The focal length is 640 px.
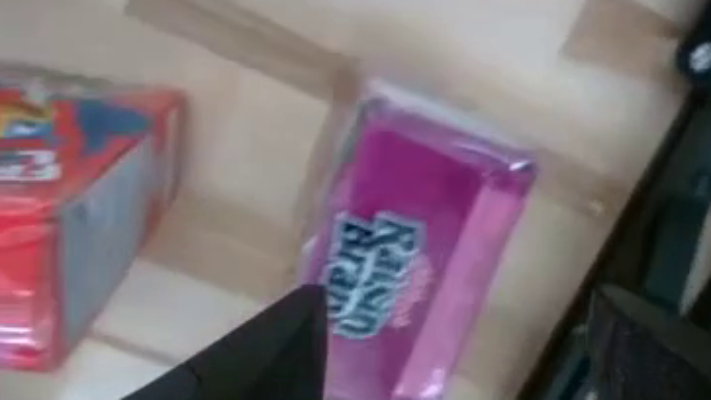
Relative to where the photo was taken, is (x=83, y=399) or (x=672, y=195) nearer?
(x=672, y=195)

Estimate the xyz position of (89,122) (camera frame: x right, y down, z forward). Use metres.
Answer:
(-0.078, -0.023, 0.191)

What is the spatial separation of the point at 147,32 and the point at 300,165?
73 mm

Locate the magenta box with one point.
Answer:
(416, 271)

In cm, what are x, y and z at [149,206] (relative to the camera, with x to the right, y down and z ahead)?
(-6.6, 0.2, 20.9)

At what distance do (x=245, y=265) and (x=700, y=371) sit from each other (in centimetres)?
20.7

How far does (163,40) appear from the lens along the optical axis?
0.24 metres

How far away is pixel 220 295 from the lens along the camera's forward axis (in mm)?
262

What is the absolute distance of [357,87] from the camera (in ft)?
0.78

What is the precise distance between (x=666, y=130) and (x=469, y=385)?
5.32 inches

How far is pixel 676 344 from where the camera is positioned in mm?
78

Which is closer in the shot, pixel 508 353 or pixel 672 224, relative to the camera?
pixel 672 224

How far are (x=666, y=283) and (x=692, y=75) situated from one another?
7.6cm

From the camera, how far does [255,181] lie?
0.25m

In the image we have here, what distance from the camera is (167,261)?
0.851 ft

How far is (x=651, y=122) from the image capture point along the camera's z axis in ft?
0.80

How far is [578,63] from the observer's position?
235 millimetres
